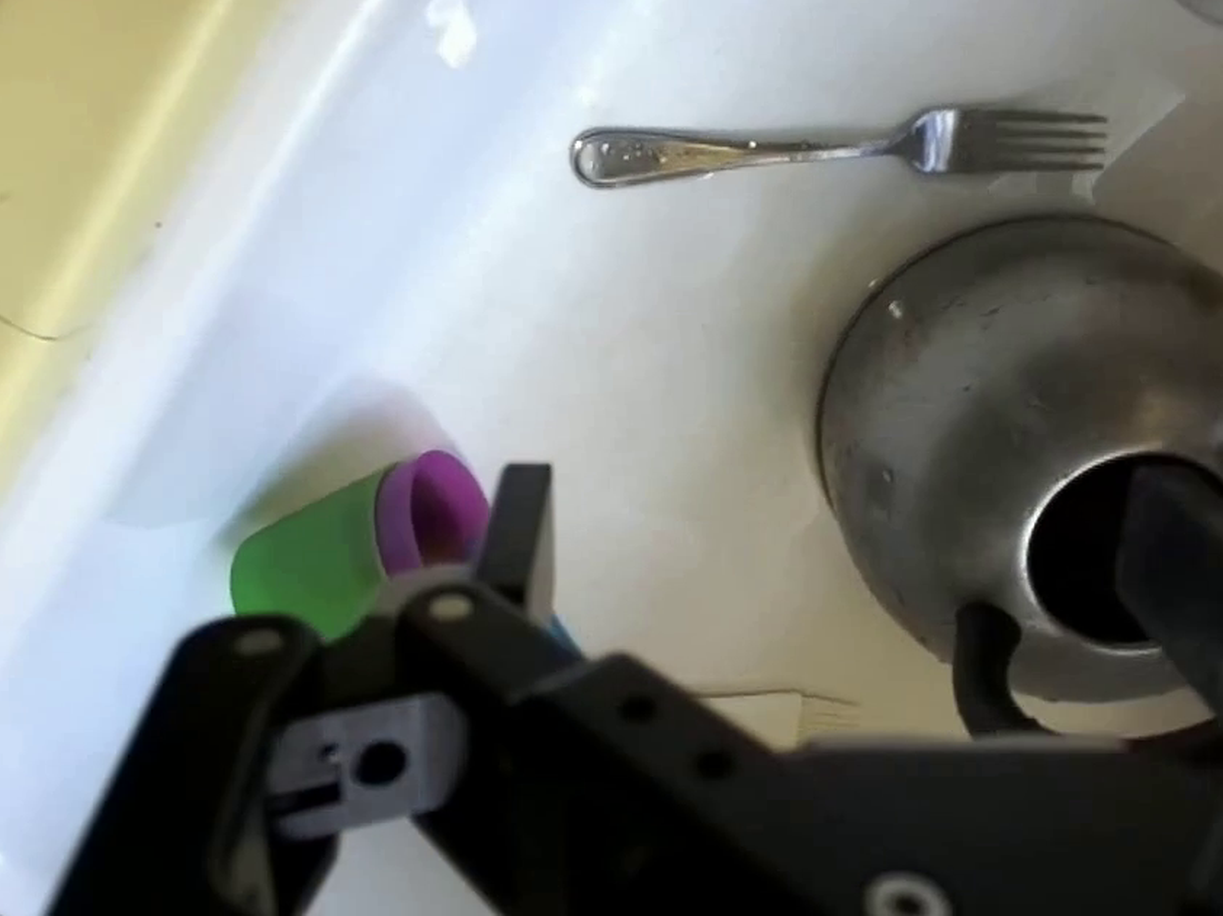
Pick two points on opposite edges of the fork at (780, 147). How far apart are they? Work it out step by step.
Actual size ≈ 22.0 cm
Edges: (569, 155), (1105, 135)
Size in pixels = √((1105 − 569)² + (155 − 135)²) = 536 px
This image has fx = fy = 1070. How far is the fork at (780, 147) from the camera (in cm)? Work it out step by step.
Depth = focal length × actual size / size in pixels = 1070 × 22.0 / 536 = 43.9 cm
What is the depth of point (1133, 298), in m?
0.378
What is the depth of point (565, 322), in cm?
47.2
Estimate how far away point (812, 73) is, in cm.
43.4
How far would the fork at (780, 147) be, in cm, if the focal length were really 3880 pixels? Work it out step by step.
Depth = focal length × actual size / size in pixels = 3880 × 22.0 / 536 = 159.3 cm
